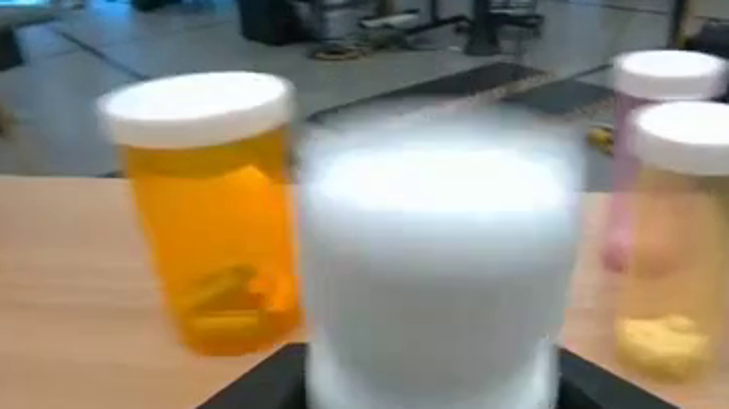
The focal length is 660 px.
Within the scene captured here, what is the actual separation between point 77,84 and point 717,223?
4.491 meters

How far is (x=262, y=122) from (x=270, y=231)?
30mm

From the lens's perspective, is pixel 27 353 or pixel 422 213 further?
pixel 27 353

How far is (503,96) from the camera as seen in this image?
341.8 centimetres

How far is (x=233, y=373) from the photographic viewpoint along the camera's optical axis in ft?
0.554

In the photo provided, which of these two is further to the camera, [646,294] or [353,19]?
[353,19]

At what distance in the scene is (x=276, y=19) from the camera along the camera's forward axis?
188.31 inches

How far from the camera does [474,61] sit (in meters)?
4.016

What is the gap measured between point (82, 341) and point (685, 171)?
0.531ft

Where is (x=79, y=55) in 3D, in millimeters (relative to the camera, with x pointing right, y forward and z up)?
(-2035, 4766, 1060)

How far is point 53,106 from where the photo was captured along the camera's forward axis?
376.9cm

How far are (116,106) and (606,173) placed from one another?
8.322 feet

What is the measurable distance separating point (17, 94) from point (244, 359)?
4.422 meters

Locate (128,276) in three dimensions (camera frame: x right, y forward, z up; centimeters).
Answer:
(-7.8, 21.7, -2.4)

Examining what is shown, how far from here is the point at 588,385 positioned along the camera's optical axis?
0.085 meters

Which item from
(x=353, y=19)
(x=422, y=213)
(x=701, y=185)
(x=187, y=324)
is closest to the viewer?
(x=422, y=213)

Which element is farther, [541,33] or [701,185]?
[541,33]

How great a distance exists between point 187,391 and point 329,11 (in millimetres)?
4938

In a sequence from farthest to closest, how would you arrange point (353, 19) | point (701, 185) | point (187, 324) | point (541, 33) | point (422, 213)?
point (353, 19) → point (541, 33) → point (187, 324) → point (701, 185) → point (422, 213)

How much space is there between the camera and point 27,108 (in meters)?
3.759

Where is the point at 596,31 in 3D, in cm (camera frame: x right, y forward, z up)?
(147.2, 423.1, 109.3)

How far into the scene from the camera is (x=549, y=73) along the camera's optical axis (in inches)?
145.24

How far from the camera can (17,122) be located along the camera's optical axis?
11.660 feet
